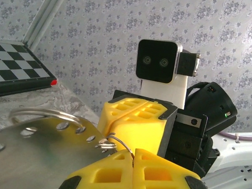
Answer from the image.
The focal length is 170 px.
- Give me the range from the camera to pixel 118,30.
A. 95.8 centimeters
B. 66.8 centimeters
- B. 66.8 centimeters
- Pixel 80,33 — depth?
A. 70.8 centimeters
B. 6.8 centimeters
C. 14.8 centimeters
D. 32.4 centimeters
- A. 70.8 centimeters
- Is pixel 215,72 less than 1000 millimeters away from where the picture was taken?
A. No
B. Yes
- B. Yes
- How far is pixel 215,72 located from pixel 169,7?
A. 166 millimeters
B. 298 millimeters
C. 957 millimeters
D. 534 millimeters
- B. 298 millimeters
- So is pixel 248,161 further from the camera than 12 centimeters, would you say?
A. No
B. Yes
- B. Yes
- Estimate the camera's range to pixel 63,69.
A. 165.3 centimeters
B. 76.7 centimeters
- B. 76.7 centimeters
